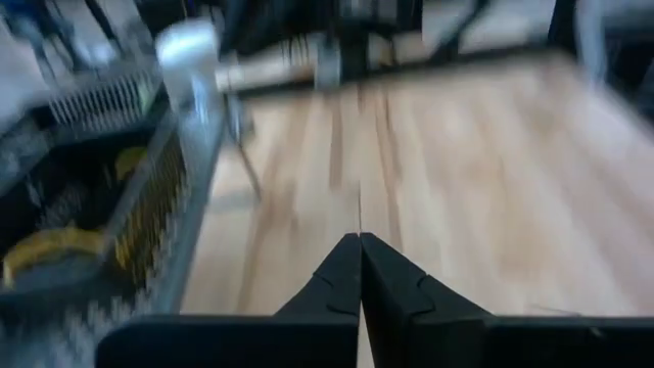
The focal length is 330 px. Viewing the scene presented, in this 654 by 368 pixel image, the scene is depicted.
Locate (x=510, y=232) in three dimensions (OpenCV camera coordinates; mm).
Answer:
(186, 46, 339)

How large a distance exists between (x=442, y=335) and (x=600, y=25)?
26.37 inches

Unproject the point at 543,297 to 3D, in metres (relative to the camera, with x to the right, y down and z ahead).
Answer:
(0.183, 0.095, 0.282)

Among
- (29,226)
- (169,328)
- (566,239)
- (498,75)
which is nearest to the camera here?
(169,328)

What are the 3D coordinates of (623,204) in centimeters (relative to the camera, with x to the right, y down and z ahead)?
(30.0, 1.8, 33.4)

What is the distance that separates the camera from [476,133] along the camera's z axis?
0.467 m

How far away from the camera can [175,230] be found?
0.240 m

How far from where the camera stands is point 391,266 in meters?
0.080

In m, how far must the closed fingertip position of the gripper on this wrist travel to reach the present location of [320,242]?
0.274

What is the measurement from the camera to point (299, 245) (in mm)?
383

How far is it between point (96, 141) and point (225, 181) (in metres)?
0.227

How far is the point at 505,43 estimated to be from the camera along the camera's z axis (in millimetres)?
611

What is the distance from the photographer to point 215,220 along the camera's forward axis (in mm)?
444

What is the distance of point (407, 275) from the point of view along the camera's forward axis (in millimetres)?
75

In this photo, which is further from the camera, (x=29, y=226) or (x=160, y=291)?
(x=29, y=226)

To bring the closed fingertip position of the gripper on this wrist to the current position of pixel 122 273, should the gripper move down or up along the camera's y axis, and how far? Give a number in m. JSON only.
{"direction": "down", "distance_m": 0.028}

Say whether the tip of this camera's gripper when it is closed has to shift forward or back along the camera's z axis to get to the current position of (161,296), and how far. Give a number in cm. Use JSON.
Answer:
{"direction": "forward", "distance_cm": 9.0}

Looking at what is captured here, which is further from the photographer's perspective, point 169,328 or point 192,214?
point 192,214

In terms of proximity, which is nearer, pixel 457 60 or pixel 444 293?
pixel 444 293

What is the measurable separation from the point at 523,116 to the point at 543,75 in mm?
130

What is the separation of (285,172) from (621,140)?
0.434 metres

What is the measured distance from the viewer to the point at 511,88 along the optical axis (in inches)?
21.02

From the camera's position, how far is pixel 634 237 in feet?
1.004

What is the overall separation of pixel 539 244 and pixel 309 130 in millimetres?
373

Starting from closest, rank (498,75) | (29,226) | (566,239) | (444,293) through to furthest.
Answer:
(444,293), (29,226), (566,239), (498,75)

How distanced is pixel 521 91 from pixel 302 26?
0.437m

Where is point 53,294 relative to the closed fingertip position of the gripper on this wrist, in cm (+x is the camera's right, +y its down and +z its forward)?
(-14.7, 3.4, 5.3)
